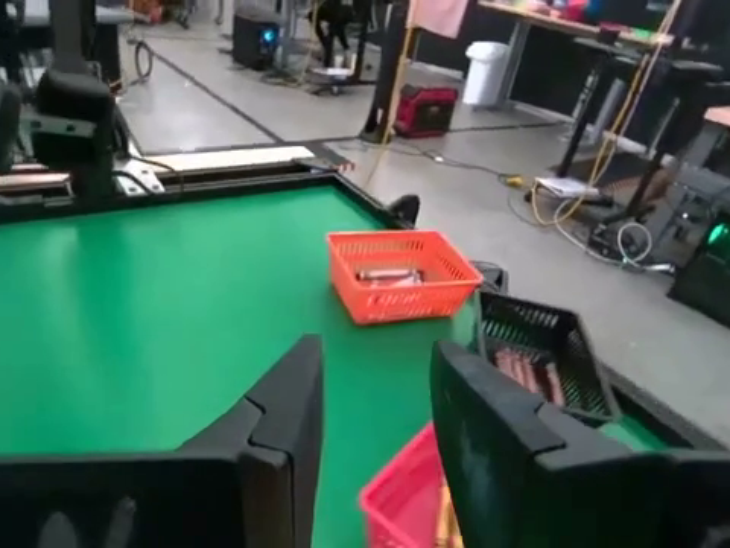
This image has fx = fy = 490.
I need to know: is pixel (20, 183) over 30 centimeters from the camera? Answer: Yes
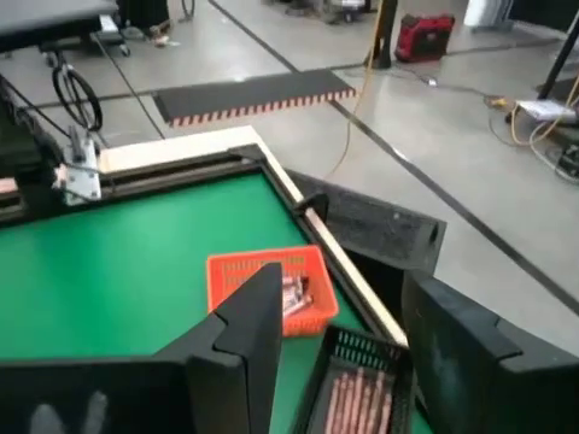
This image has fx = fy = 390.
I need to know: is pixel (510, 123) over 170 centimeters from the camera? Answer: Yes
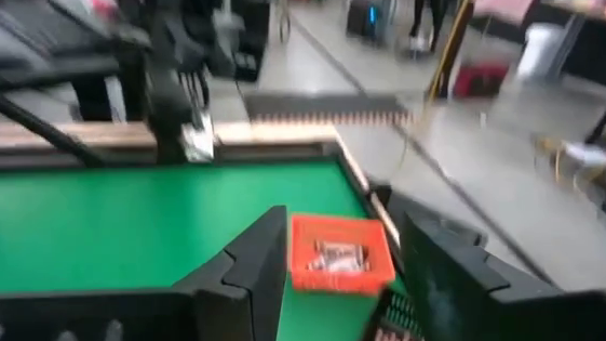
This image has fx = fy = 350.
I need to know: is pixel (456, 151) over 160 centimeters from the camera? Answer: Yes
